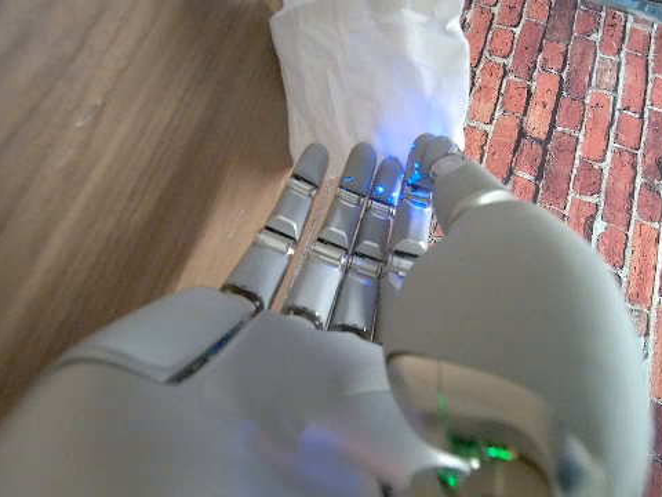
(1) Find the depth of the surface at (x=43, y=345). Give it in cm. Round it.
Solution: 14 centimetres
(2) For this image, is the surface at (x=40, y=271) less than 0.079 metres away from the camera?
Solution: no
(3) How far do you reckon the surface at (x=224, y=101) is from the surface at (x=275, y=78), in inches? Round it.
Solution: 2 inches
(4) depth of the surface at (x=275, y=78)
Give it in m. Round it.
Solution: 0.24 metres
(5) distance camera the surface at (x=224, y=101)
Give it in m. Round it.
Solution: 0.20 metres
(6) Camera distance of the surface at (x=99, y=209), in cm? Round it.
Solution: 15 centimetres
